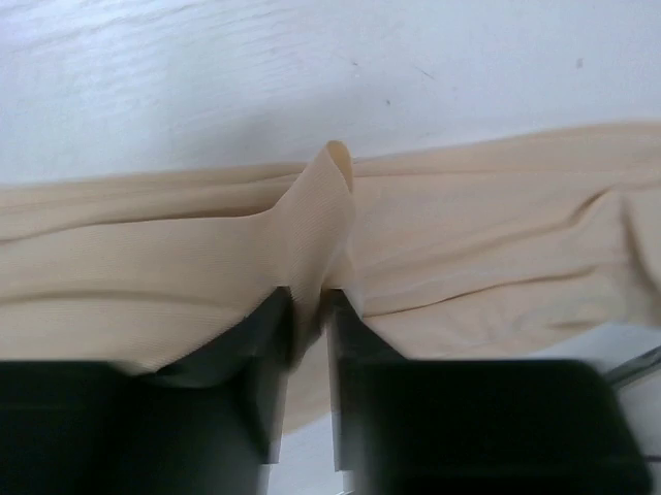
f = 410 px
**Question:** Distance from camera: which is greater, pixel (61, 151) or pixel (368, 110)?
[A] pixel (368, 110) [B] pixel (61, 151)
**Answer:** A

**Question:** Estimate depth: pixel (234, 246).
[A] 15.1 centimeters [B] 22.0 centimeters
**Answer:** B

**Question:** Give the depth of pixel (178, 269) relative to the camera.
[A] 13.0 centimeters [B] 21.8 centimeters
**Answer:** B

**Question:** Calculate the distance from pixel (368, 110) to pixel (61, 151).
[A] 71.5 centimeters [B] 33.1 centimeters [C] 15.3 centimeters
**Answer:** C

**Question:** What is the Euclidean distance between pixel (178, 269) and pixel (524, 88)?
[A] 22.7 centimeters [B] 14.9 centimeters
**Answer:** A

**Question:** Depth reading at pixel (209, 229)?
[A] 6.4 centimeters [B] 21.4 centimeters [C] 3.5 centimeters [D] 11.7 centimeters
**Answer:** B

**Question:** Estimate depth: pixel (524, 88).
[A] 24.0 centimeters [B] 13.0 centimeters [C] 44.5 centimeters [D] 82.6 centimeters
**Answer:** A

